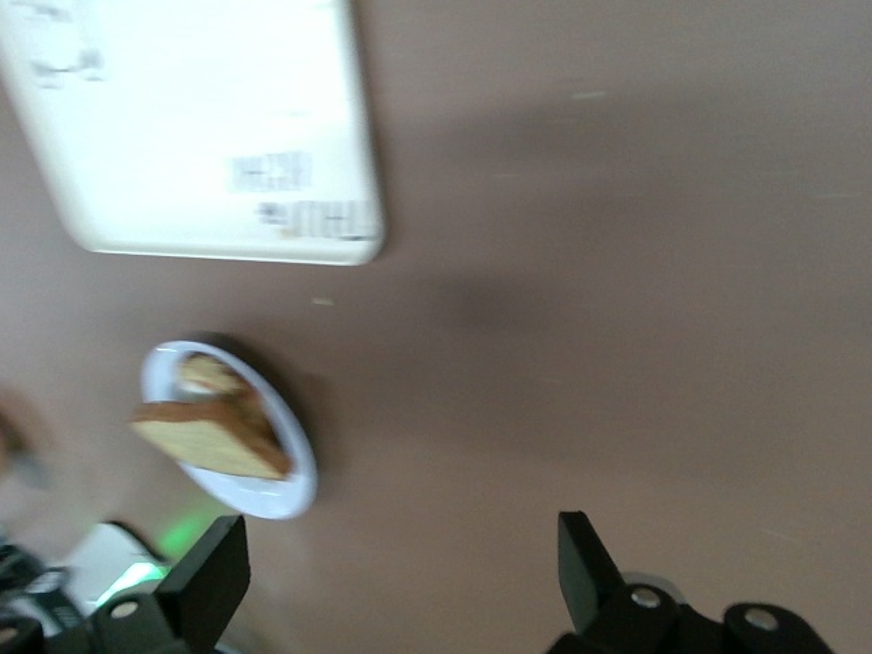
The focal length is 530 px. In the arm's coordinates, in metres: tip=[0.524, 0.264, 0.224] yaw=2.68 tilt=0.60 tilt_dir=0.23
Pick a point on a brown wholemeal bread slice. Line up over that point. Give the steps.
Brown wholemeal bread slice: pixel (207, 435)
Going straight down, the gripper lands at: (579, 277)
Gap right in the image ≈ -0.303 m
Gap up in the image ≈ -0.182 m
Image right, in the arm's axes = (cos(yaw), sin(yaw)) = (cos(2.68), sin(2.68)) = (-0.895, 0.445)
Image up, in the arm's axes = (-sin(yaw), cos(yaw)) = (-0.445, -0.895)
Move = gap right × image right + gap up × image up = -0.303 × (-0.895, 0.445) + (-0.182) × (-0.445, -0.895) = (0.352, 0.028) m
Target = tip + move = (0.524, 0.264) + (0.352, 0.028) = (0.876, 0.292) m
Length of the move = √(0.352² + 0.028²) = 0.353 m
Lined up to begin with (within 0.02 m)? 0.353 ≥ 0.02, so no
